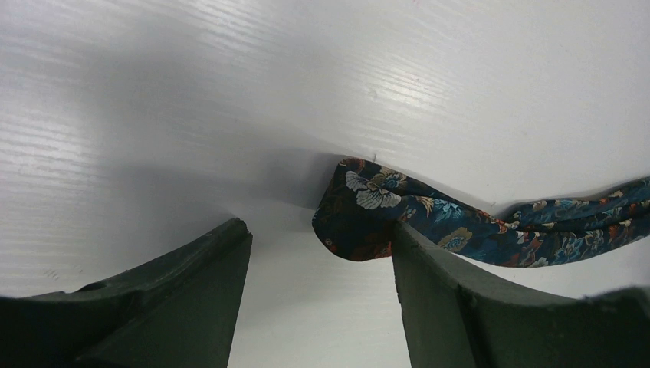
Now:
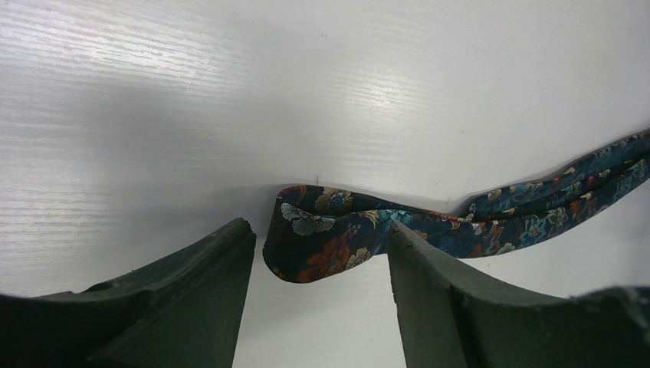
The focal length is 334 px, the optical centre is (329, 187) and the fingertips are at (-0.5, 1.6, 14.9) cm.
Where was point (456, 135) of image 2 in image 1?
[517, 136]
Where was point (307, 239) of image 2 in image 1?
[369, 214]
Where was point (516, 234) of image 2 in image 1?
[552, 250]
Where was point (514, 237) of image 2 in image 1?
[550, 252]
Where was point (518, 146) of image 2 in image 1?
[575, 159]
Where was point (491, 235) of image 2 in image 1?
[531, 247]
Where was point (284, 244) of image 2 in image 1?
[342, 216]
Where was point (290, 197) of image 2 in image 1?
[350, 168]
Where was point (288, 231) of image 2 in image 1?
[350, 202]
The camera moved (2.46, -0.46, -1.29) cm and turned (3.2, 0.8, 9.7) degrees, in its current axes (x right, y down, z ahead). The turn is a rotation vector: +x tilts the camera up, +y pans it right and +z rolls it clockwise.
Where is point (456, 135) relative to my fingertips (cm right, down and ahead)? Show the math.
In image 1: (517, 136)
Lens distortion: small
Without the rotation = (517, 136) rotated by (-3.2, -0.8, -9.7) degrees = (500, 125)
Disparity in x = 500 - 456 = 44 px
Pixels from centre = 500 - 329 = 171 px
Depth = (focal length * move right - pixels from centre * move ahead) / disparity = (334 * 2.46 - 171 * (-1.29)) / 44 = (821.64 - (-220.59)) / 44 = 1042.23 / 44 = 23.7 cm
Right of the camera = (x - centre x) * depth / focal length = (456 - 329) * 23.7 / 334 = 9.0 cm
Down from the camera = (y - centre y) * depth / focal length = (135 - 187) * 23.7 / 334 = -3.7 cm
From the fingertips = (right, down, depth) - fingertips = (9.0, -3.7, 23.7) - (-0.5, 1.6, 14.9) = (9.5, -5.3, 8.8) cm
Would the fingertips close on that exact spot? no
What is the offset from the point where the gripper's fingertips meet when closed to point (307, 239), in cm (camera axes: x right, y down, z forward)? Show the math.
In image 1: (369, 214)
Lens distortion: small
Without the rotation = (369, 214) rotated by (-3.2, -0.8, -9.7) degrees = (370, 226)
Disparity in x = 370 - 307 = 63 px
Pixels from centre = 370 - 329 = 41 px
Depth = (focal length * move right - pixels from centre * move ahead) / disparity = (334 * 2.46 - 41 * (-1.29)) / 63 = (821.64 - (-52.89)) / 63 = 874.53 / 63 = 13.9 cm
Right of the camera = (x - centre x) * depth / focal length = (307 - 329) * 13.9 / 334 = -0.9 cm
Down from the camera = (y - centre y) * depth / focal length = (239 - 187) * 13.9 / 334 = 2.2 cm
From the fingertips = (right, down, depth) - fingertips = (-0.9, 2.2, 13.9) - (-0.5, 1.6, 14.9) = (-0.4, 0.6, -1.0) cm
Would the fingertips close on that exact spot? yes
